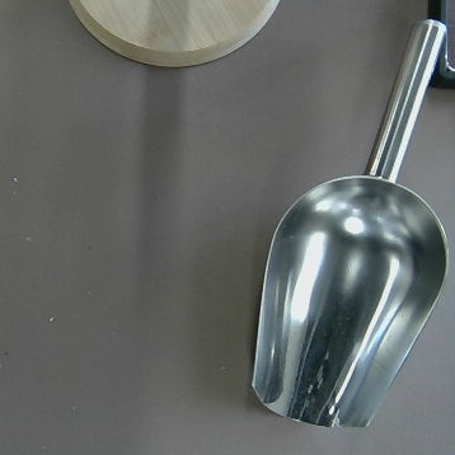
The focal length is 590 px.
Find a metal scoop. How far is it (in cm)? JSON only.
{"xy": [357, 254], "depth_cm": 34.4}
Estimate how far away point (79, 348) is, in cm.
35.9
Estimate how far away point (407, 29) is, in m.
0.388
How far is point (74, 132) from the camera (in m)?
0.380
